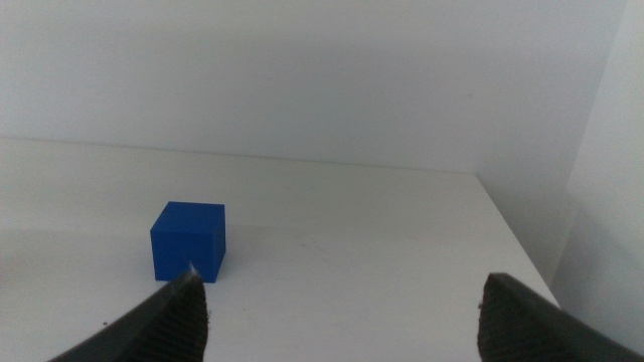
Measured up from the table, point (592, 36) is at 7.8 in.
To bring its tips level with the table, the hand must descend 6.8 in.
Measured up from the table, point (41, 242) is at 0.0 in.
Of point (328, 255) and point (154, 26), point (328, 255) is lower.
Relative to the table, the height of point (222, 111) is 2.5 in.
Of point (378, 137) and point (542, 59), point (378, 137) is lower.
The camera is 9.9 in above the table.
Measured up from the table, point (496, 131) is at 2.6 in.
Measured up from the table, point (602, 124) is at 3.8 in.
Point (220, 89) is 3.7 in above the table.
